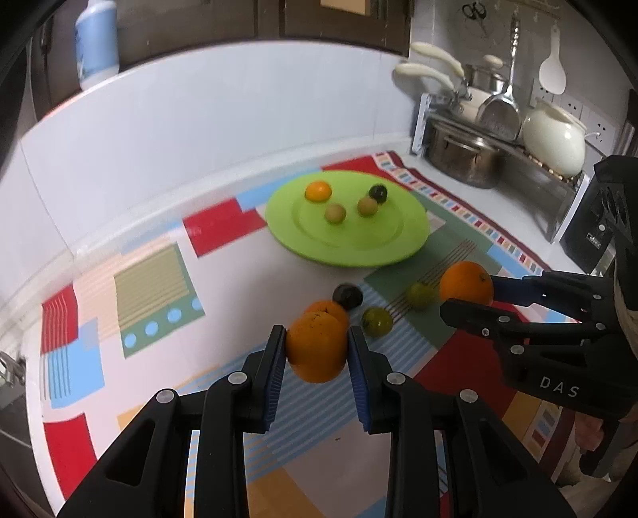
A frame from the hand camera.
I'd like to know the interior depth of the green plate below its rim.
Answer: 15 millimetres
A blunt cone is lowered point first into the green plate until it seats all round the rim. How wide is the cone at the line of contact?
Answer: 195 millimetres
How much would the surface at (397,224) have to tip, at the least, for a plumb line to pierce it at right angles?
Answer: 15°
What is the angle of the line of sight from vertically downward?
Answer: 45°
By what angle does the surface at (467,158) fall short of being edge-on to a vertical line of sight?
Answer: 7°
